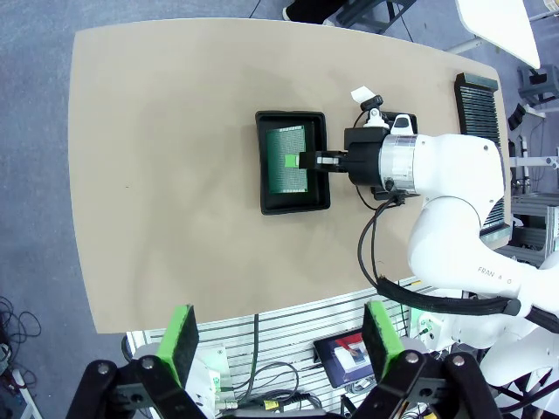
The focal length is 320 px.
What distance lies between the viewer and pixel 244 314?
605 millimetres

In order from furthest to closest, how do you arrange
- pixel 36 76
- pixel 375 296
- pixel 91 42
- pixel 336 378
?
pixel 36 76, pixel 375 296, pixel 336 378, pixel 91 42

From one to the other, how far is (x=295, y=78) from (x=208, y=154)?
23.4 centimetres

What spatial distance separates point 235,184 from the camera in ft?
1.892

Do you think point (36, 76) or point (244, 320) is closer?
point (244, 320)

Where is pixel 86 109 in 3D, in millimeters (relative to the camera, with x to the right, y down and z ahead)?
(-352, -190, 475)

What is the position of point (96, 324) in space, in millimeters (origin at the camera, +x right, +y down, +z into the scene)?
(-358, 216, 513)

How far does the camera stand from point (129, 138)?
1.665 feet

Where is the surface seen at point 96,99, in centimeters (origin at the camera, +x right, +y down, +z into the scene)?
(-33.5, -20.8, 47.8)

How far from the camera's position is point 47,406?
3.960 ft

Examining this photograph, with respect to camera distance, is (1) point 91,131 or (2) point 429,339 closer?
(1) point 91,131

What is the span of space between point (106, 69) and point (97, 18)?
3.688ft

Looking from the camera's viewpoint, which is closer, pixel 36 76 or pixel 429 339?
pixel 429 339

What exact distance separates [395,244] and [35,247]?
1517 millimetres

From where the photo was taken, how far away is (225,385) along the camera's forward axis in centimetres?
73.1

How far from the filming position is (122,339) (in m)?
1.330

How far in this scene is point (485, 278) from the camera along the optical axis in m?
0.333

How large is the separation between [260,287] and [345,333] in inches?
15.07

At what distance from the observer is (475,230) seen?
1.151 ft

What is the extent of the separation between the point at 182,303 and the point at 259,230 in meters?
0.206

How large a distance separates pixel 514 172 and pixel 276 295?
2588 mm

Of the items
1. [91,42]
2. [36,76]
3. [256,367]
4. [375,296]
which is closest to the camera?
[91,42]

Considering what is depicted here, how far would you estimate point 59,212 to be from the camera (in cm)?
120.2
